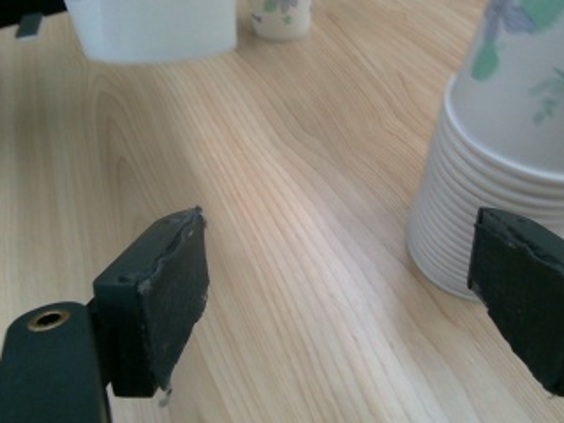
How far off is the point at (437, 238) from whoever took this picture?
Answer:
17.3 centimetres
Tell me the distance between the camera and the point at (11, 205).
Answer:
26.6 centimetres
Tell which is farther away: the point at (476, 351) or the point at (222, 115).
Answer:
the point at (222, 115)
